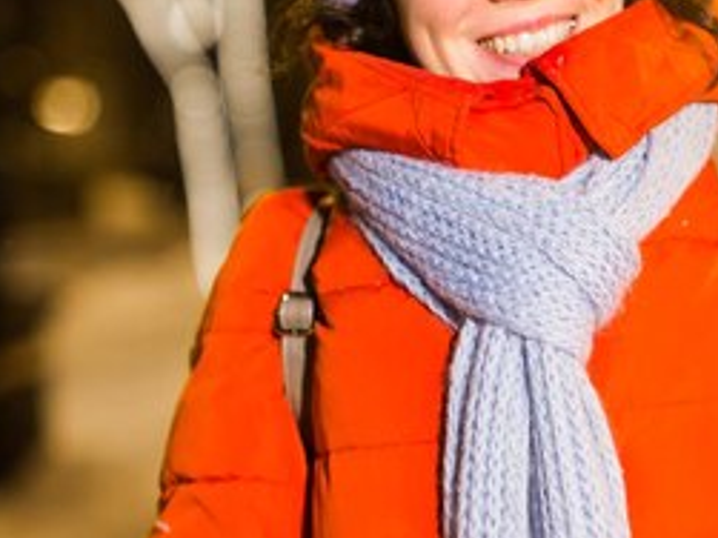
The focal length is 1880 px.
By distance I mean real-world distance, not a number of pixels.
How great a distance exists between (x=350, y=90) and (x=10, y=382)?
5.26m

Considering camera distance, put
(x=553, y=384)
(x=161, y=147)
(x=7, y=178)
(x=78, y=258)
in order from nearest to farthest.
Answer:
(x=553, y=384) < (x=7, y=178) < (x=78, y=258) < (x=161, y=147)

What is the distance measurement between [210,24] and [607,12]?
978 centimetres

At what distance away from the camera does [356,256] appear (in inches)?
91.2

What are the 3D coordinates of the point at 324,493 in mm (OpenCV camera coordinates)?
(-38, 253, 2150)

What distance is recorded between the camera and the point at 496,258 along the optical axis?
214cm

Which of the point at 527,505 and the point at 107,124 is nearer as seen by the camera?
the point at 527,505

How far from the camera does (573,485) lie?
200 cm

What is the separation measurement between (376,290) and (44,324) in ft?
17.9

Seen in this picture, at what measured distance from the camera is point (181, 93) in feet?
38.3

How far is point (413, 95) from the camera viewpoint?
2.28 metres

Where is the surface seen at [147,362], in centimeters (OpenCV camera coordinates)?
(-114, 50, 1047)

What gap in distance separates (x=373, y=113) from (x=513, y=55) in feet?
0.61

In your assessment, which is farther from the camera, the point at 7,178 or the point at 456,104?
the point at 7,178

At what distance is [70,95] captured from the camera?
20.1m

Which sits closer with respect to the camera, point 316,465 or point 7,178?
point 316,465

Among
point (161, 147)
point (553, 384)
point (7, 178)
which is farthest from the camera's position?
point (161, 147)

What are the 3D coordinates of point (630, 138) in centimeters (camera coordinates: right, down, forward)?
(31, -15, 215)

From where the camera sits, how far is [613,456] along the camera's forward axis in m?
2.02

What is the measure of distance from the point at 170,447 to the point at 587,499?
563mm

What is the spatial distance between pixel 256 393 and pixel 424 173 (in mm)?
331

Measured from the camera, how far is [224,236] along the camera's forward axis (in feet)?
41.1

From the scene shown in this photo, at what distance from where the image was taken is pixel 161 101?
19.9 meters
